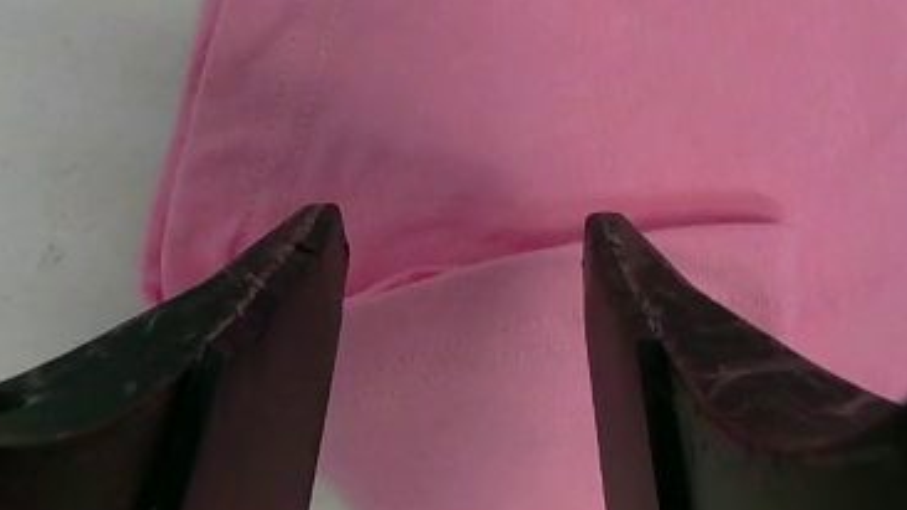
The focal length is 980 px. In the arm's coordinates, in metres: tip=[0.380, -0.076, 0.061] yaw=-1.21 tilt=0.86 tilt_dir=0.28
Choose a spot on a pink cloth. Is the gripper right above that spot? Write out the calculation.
Pink cloth: pixel (516, 1)
Where the gripper would land: (448, 199)
Error right in the picture ≈ 0.014 m
Error up in the picture ≈ 0.040 m
Picture right, in the arm's axes = (cos(yaw), sin(yaw)) = (cos(-1.21), sin(-1.21)) = (0.353, -0.936)
Picture up, in the arm's axes = (-sin(yaw), cos(yaw)) = (0.936, 0.353)
Move = error right × picture right + error up × picture up = 0.014 × (0.353, -0.936) + 0.040 × (0.936, 0.353) = (0.042, 0.001) m
Goal = tip + move = (0.380, -0.076) + (0.042, 0.001) = (0.422, -0.075) m
Length of the move = √(0.042² + 0.001²) = 0.042 m
Lined up (within 0.02 m)? 0.042 ≥ 0.02, so no
